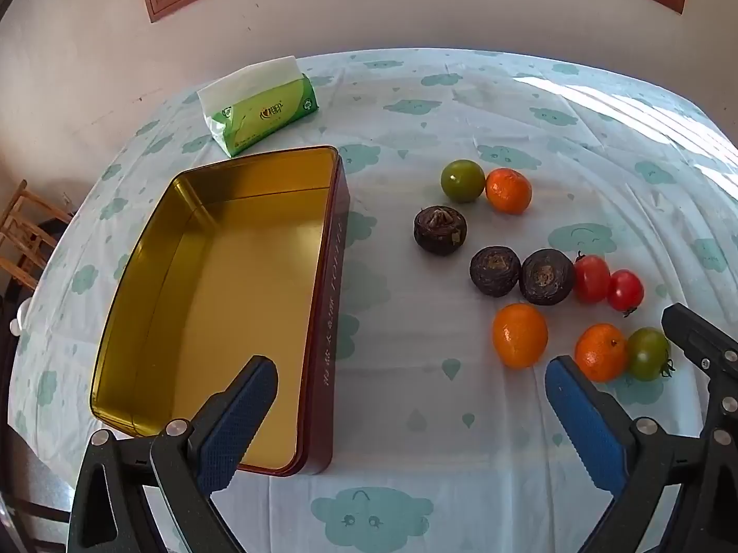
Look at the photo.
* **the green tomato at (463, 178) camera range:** 9.8 inches
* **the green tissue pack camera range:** 12.3 inches
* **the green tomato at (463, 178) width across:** 1.4 inches
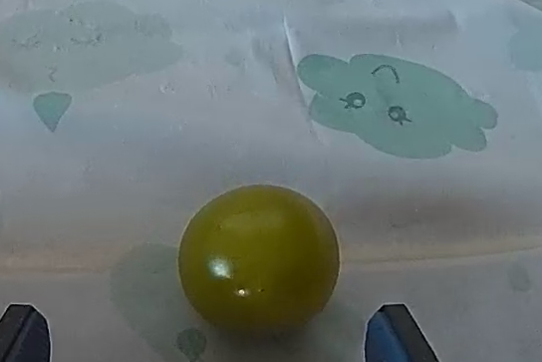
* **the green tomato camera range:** 5.1 inches
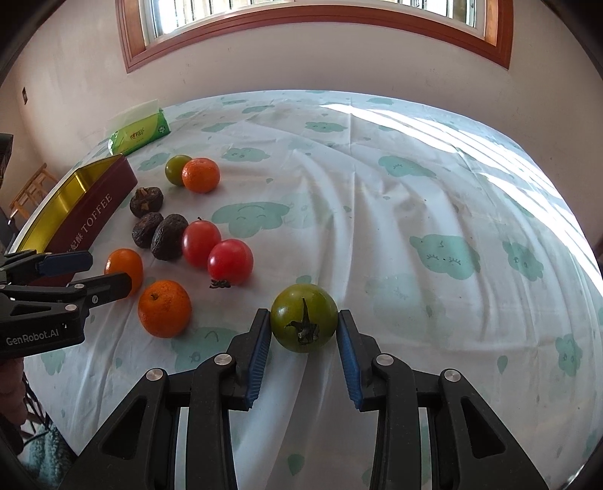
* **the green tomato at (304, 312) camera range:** 4.1 inches
